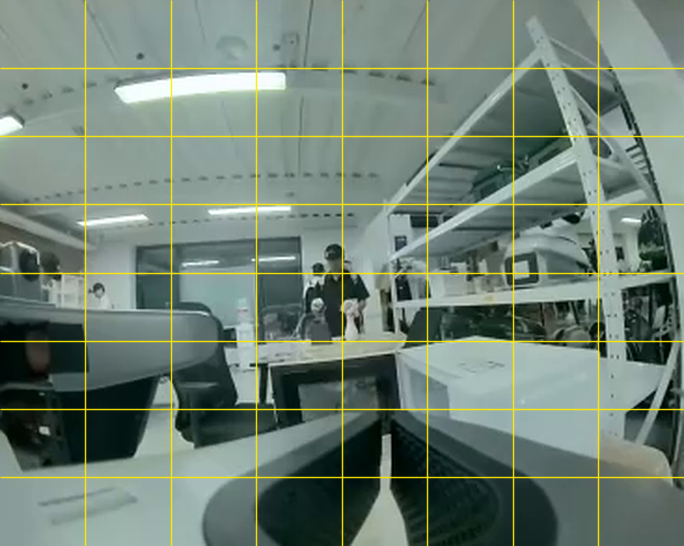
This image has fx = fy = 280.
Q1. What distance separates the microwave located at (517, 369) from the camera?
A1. 0.39 meters.

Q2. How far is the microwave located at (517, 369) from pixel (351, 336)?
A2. 1.69 meters.

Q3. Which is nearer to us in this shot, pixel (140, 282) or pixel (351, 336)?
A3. Pixel (351, 336).

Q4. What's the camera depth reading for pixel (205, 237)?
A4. 4.95 meters.

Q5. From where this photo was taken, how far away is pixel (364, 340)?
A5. 2.10 meters.

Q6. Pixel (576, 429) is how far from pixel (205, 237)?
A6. 5.50 meters.

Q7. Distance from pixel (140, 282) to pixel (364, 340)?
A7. 4.85 meters.

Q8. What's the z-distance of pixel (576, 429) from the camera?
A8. 0.34 meters.

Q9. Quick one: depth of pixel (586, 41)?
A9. 1.25 meters.

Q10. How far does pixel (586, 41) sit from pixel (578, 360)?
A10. 2.54 meters.

